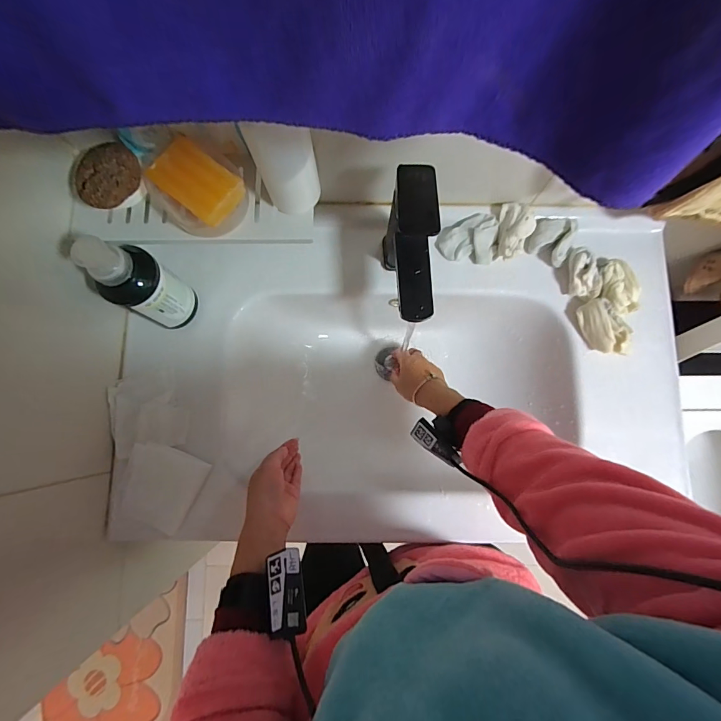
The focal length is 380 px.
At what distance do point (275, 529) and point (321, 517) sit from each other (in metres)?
0.112

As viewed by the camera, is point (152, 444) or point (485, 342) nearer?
point (152, 444)

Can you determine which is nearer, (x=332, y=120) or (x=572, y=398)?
(x=332, y=120)

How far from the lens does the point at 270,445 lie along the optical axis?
561 millimetres

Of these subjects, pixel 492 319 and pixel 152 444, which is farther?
pixel 492 319

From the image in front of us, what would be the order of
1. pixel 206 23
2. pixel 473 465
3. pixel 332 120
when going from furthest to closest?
pixel 473 465, pixel 332 120, pixel 206 23

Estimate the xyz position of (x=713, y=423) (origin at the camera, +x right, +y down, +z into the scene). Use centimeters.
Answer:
(94.1, 16.9, 102.0)

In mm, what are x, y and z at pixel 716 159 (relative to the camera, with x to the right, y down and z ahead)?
(370, -209, 398)

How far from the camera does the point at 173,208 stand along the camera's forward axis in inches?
17.54

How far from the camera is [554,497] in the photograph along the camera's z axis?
32.4 centimetres

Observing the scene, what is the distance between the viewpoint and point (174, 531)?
0.491 meters

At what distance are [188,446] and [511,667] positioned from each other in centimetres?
45.3

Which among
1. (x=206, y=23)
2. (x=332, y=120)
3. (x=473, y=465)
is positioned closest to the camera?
(x=206, y=23)

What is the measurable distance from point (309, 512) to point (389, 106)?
480mm

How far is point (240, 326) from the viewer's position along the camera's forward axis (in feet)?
1.864

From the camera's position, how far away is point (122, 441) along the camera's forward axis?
0.509 meters

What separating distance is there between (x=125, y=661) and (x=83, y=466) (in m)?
1.047

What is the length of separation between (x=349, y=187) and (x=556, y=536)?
0.487m

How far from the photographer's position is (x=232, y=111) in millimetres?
229

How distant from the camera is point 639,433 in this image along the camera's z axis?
1.786ft

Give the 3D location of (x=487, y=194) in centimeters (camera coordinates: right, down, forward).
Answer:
(18.8, -24.7, 56.8)

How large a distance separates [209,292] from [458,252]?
372 millimetres

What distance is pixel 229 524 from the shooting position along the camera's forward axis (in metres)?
0.511
